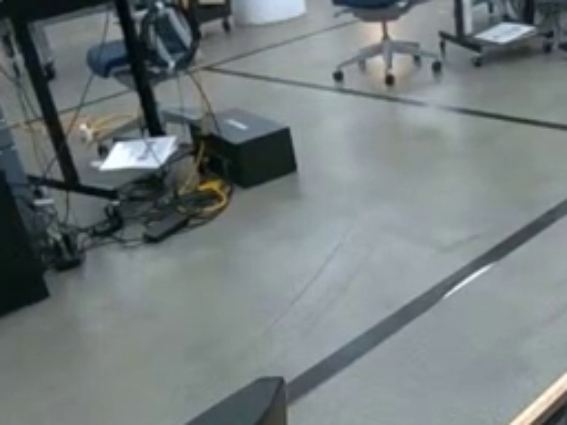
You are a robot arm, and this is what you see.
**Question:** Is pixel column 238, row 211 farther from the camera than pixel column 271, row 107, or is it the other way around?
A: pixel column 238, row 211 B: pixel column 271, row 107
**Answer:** B: pixel column 271, row 107

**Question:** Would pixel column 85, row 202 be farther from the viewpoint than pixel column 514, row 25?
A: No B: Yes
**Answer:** A: No

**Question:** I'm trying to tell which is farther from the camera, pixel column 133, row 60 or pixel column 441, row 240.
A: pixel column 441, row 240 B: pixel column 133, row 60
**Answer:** B: pixel column 133, row 60

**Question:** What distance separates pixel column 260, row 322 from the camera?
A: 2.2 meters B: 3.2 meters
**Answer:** A: 2.2 meters

